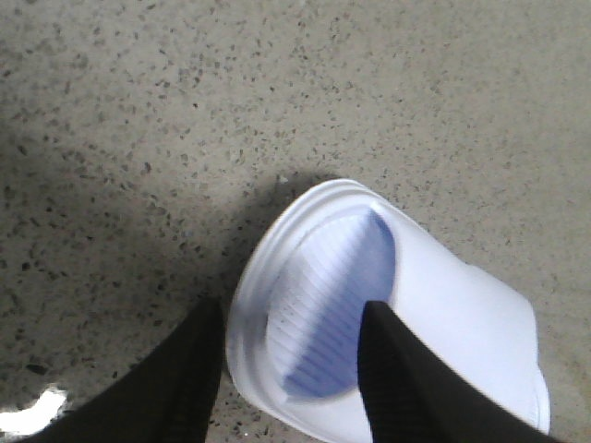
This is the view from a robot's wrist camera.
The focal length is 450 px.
Guess how far the spot at (172,378) is from the lens.
a) 7.6 centimeters
b) 3.5 centimeters
a) 7.6 centimeters
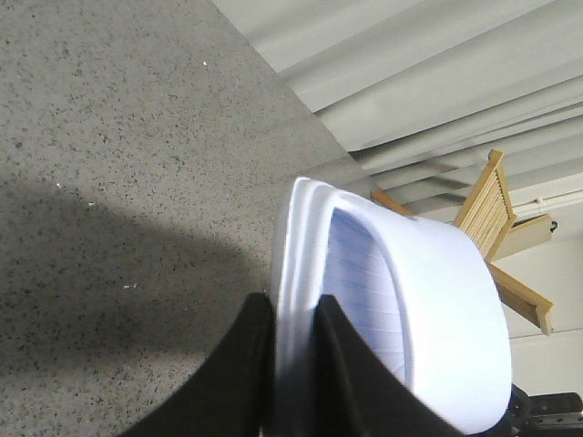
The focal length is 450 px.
Guess how far the spot at (11,318) is from the lens.
a) 13.6 centimeters
b) 23.1 centimeters
c) 8.0 centimeters
d) 39.3 centimeters
b) 23.1 centimeters
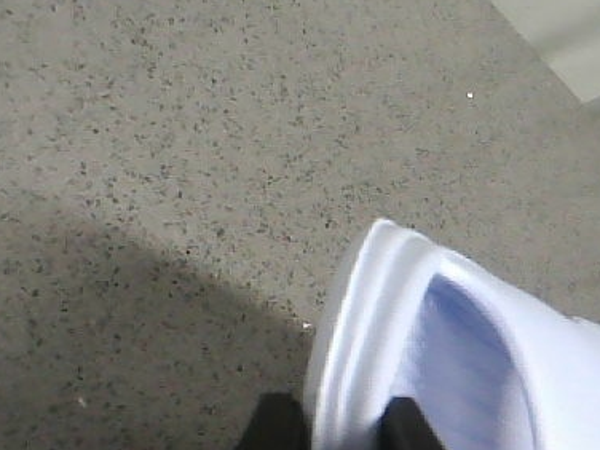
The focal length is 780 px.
Guess how far the spot at (213,48) is from the lens.
a) 15.7 centimeters
b) 33.3 centimeters
b) 33.3 centimeters
